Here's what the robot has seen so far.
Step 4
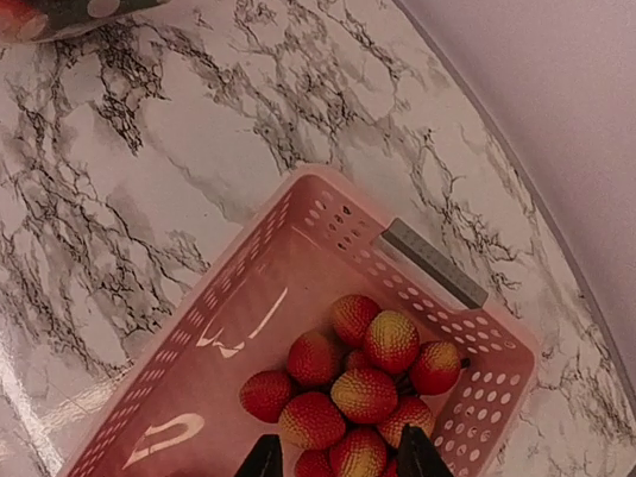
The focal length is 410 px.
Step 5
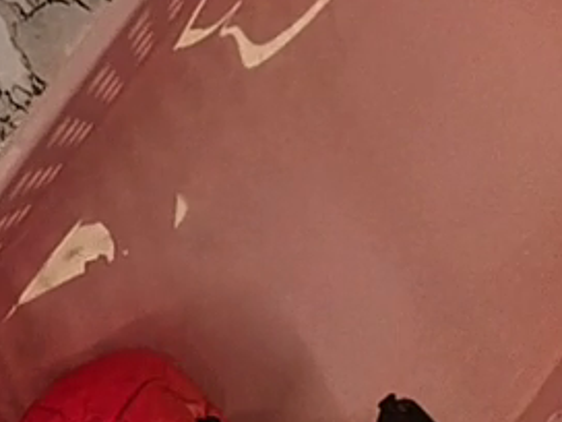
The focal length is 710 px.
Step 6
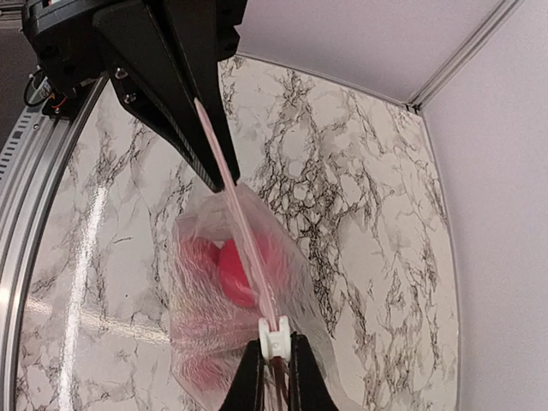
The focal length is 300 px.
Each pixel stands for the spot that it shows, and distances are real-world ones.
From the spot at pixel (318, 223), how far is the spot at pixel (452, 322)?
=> approximately 32.9 centimetres
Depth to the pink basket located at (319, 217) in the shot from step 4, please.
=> approximately 28.1 centimetres
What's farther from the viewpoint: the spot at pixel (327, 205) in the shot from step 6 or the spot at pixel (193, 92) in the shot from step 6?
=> the spot at pixel (327, 205) in the shot from step 6
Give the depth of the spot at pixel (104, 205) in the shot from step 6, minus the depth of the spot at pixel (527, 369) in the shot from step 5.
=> 10.6 centimetres
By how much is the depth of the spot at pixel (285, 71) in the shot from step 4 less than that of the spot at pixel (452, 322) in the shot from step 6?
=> 9.1 centimetres
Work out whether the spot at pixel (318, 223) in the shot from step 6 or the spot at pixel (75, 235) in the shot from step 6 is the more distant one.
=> the spot at pixel (318, 223) in the shot from step 6
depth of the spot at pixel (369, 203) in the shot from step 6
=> approximately 49.2 centimetres
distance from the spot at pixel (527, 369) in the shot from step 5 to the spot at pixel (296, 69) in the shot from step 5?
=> approximately 14.3 centimetres
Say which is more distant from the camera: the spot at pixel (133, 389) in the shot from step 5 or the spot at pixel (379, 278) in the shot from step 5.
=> the spot at pixel (379, 278) in the shot from step 5
